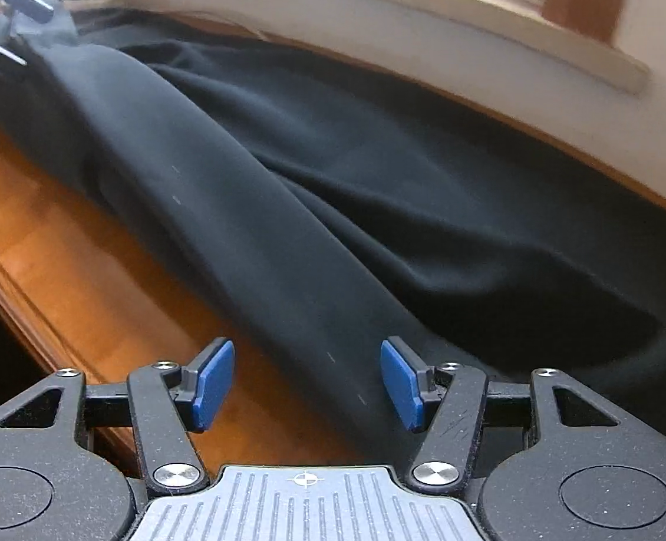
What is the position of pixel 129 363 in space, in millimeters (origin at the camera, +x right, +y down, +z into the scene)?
(-93, 44, 184)

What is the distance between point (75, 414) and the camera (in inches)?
2.71

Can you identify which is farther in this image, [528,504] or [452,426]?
[452,426]

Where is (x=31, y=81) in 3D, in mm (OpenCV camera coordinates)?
(-210, -129, 233)

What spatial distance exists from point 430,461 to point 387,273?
148 millimetres

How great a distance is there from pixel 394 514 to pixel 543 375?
0.053 m

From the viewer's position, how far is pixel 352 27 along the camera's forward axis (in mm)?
409

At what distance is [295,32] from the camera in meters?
0.444

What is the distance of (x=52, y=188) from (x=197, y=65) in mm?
182

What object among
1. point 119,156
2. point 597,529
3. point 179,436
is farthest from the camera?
point 119,156

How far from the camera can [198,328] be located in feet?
0.661

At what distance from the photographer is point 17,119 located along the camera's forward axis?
0.828 ft

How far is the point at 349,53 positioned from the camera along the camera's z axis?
0.430 m

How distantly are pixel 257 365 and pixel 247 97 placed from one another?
0.226 m

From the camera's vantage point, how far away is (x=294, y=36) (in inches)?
17.62

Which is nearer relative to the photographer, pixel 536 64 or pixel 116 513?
pixel 116 513

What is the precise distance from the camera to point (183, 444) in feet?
0.217

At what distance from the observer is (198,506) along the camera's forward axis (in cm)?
5.3

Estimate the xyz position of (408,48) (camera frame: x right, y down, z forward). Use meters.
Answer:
(0.077, -0.219, 0.393)

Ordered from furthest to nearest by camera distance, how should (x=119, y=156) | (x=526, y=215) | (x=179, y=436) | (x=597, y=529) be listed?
(x=526, y=215)
(x=119, y=156)
(x=179, y=436)
(x=597, y=529)

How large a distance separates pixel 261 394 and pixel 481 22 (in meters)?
0.338

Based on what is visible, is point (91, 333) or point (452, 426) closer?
point (452, 426)

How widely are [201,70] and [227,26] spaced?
6.85 inches
